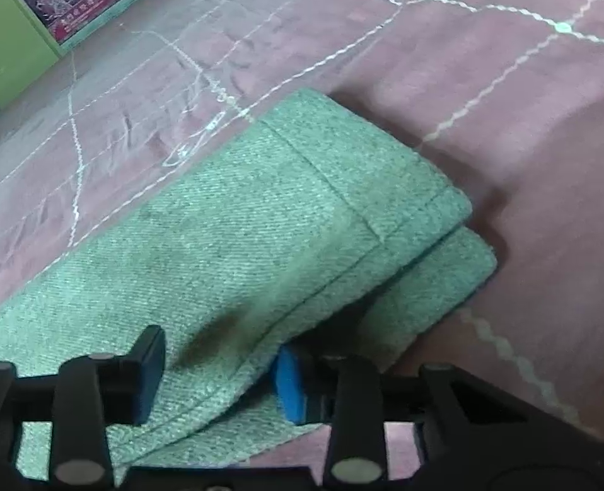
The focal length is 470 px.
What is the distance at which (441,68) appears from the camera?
0.718ft

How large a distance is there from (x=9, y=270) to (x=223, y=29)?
31.4cm

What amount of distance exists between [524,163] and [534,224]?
0.094ft

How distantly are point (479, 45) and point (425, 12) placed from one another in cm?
6.9

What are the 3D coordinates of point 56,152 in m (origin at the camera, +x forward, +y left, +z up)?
(0.459, 0.265, 0.102)

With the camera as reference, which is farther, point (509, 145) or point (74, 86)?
point (74, 86)

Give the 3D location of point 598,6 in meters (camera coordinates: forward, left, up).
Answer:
(0.192, -0.163, 0.122)

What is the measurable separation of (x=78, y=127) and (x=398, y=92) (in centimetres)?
39.8

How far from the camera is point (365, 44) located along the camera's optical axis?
0.901ft

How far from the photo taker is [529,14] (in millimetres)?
215

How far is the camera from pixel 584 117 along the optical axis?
15.4 cm

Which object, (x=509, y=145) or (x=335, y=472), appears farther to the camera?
(x=509, y=145)

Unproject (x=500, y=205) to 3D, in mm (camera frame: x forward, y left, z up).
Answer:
(149, -67, 13)

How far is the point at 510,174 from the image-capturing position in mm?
155

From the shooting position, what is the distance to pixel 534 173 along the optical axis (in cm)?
15.0

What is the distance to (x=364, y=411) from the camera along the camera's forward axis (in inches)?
3.12

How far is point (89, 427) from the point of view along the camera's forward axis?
0.066 metres

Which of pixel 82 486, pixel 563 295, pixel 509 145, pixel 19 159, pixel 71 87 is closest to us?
pixel 82 486

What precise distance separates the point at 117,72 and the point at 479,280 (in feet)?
1.859

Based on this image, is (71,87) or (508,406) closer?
(508,406)

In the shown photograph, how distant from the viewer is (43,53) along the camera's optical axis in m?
1.558

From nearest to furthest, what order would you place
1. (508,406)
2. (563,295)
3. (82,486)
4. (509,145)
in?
(82,486), (508,406), (563,295), (509,145)

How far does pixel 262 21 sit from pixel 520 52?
0.282m
